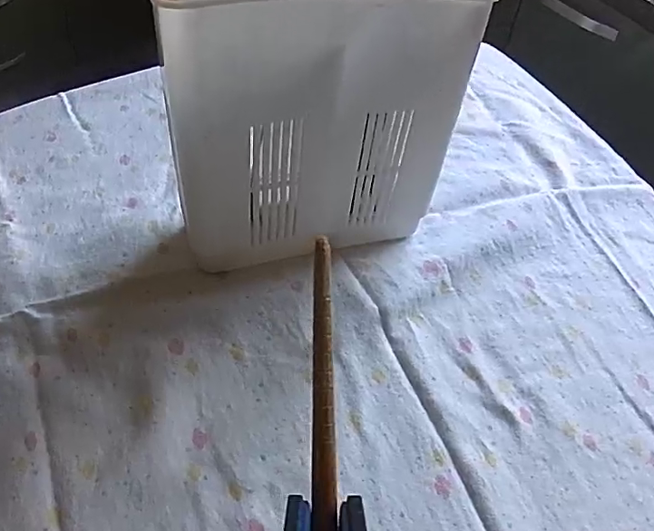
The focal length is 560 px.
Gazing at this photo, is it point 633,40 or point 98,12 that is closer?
point 633,40

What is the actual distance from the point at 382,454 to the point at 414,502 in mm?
26

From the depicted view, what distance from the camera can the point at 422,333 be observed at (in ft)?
0.939

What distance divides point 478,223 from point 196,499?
0.233m

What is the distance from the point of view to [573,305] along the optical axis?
312mm

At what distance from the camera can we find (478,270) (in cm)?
31.8

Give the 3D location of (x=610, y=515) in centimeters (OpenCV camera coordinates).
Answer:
(14.0, 11.5, 22.6)

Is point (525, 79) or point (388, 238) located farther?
point (525, 79)

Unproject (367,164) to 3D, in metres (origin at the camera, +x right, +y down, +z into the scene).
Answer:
(0.020, -0.050, 0.274)

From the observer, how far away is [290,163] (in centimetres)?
25.7

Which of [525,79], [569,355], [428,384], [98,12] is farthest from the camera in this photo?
[98,12]

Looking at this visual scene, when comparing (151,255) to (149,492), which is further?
(151,255)

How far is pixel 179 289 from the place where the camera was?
0.290 metres

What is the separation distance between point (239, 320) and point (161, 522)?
109 mm

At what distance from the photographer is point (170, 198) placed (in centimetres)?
33.7

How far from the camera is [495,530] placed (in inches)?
8.60

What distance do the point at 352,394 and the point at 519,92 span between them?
354mm

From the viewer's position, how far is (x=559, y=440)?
0.252 meters

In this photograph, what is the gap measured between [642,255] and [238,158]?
0.934 feet

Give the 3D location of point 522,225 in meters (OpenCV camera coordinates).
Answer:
(0.125, -0.029, 0.345)

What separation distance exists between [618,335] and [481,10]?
0.202 m

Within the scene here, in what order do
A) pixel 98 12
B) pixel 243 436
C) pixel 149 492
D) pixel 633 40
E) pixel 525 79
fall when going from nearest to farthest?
pixel 149 492
pixel 243 436
pixel 525 79
pixel 633 40
pixel 98 12

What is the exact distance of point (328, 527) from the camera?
10.9 cm
